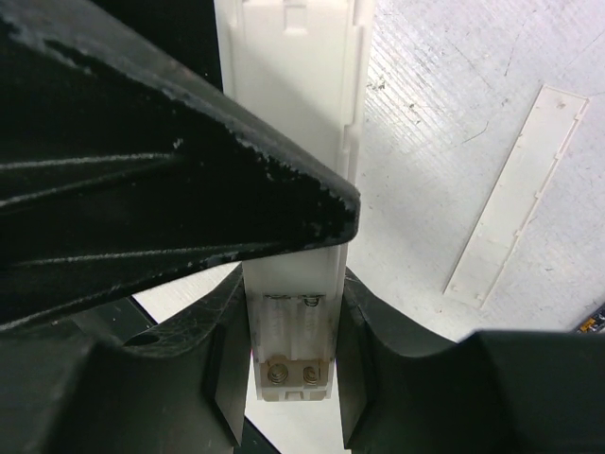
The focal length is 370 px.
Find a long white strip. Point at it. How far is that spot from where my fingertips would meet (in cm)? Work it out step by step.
Where the fingertips would meet: at (293, 272), depth ≈ 14.9 cm
Long white strip: at (555, 115), depth ≈ 22.7 cm
Forward = object depth - fingertip depth = 22.7 - 14.9 = 7.8 cm
Right of the fingertips ≈ 16.0 cm
Down from the fingertips ≈ -8.7 cm
Straight-line distance = sqrt(forward^2 + right^2 + down^2) = sqrt(7.8^2 + 16.0^2 + (-8.7)^2) = 19.8 cm
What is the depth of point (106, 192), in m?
0.062
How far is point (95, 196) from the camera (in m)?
0.062
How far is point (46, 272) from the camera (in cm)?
6.9
